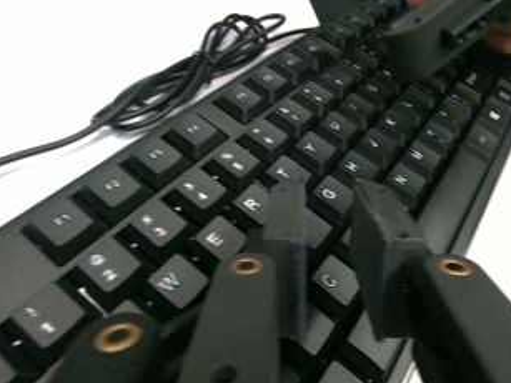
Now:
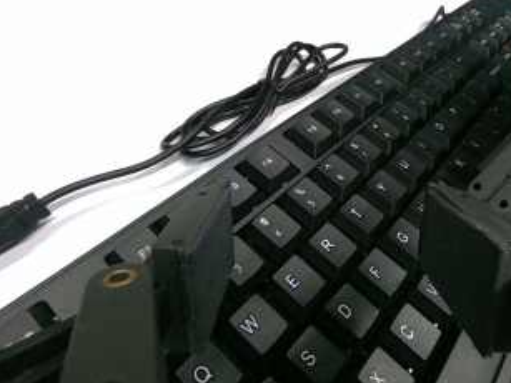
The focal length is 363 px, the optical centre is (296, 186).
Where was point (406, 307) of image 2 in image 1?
[330, 258]
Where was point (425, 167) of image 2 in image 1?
[356, 127]
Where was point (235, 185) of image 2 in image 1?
[159, 152]
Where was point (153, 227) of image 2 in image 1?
[75, 197]
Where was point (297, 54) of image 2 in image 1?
[233, 25]
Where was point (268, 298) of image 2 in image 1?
[196, 260]
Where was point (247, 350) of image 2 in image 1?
[164, 305]
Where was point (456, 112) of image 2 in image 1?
[391, 74]
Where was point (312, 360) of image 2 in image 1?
hidden
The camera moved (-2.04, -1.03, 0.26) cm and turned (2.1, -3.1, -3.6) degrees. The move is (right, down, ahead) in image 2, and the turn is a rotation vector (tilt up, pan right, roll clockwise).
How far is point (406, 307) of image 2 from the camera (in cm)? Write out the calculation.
In image 1: (330, 258)
Lens distortion: small
Corrected for the turn = (330, 258) rotated by (-2.1, 3.1, 3.6) degrees = (345, 275)
Disparity in x = 345 − 406 = -61 px
Pixels from centre = 345 − 296 = 49 px
Depth = (focal length × move right − pixels from centre × move ahead) / disparity = (363 × (-2.04) − 49 × 0.26) / (-61) = (-740.52 − 12.74) / (-61) = -753.26 / (-61) = 12.3 cm
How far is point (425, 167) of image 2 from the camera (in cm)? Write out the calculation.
In image 1: (356, 127)
Lens distortion: small
Corrected for the turn = (356, 127) rotated by (-2.1, 3.1, 3.6) degrees = (379, 145)
Disparity in x = 379 − 425 = -46 px
Pixels from centre = 379 − 296 = 83 px
Depth = (focal length × move right − pixels from centre × move ahead) / disparity = (363 × (-2.04) − 83 × 0.26) / (-46) = (-740.52 − 21.58) / (-46) = -762.1 / (-46) = 16.6 cm
